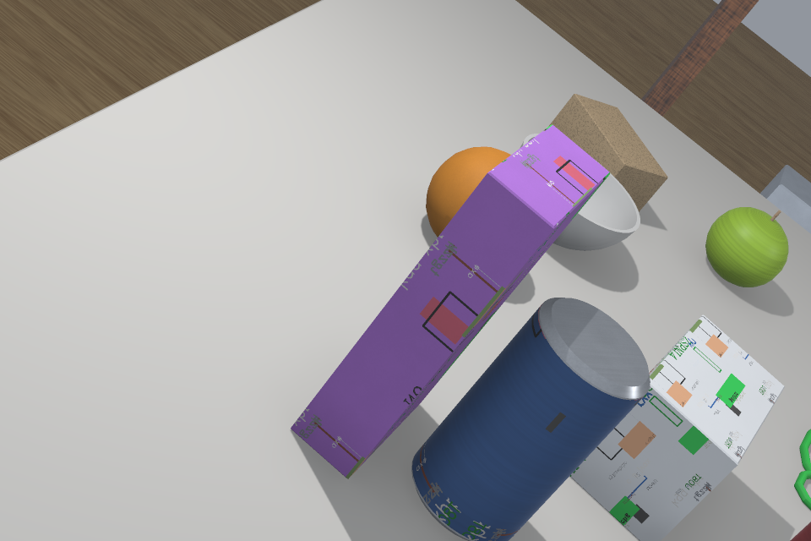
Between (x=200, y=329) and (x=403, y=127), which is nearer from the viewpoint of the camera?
(x=200, y=329)

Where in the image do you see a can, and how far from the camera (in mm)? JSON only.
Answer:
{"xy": [530, 420], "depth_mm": 692}

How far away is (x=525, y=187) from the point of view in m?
0.648

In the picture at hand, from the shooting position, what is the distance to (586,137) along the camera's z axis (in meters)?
1.150

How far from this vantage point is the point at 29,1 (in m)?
2.521

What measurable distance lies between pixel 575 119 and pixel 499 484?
0.513 metres

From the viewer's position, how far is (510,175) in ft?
2.128

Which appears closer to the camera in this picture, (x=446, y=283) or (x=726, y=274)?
(x=446, y=283)

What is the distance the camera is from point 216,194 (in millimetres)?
843

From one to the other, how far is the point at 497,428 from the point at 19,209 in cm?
26.2

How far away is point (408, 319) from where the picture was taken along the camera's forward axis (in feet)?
2.220

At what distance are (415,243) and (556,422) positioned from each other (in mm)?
270

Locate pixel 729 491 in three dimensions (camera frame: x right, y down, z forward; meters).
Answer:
(0.207, 0.141, 0.928)

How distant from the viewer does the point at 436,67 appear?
1169 mm

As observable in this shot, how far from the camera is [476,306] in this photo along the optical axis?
0.661 metres

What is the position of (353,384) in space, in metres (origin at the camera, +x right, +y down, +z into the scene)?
(-0.025, 0.055, 0.699)

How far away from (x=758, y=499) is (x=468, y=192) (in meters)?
0.275

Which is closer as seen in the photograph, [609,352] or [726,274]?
[609,352]
